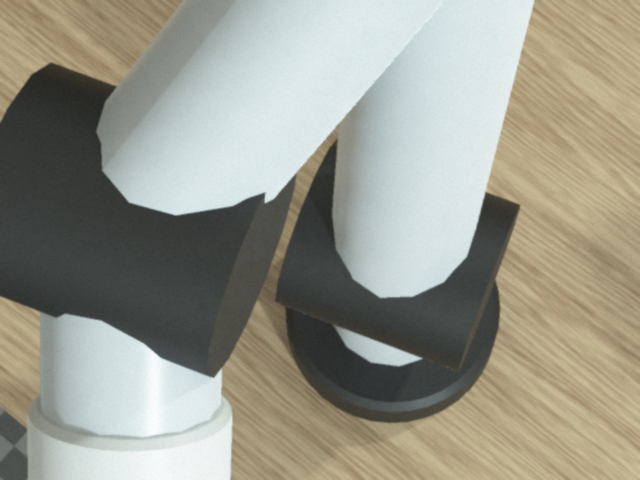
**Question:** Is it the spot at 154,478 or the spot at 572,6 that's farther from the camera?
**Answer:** The spot at 572,6

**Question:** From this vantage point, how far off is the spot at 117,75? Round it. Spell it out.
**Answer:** Forty-four inches

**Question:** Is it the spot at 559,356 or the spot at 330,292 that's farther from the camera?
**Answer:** The spot at 559,356

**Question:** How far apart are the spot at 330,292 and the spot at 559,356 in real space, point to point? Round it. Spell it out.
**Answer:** Seven inches

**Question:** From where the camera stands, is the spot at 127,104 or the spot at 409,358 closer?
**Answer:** The spot at 127,104

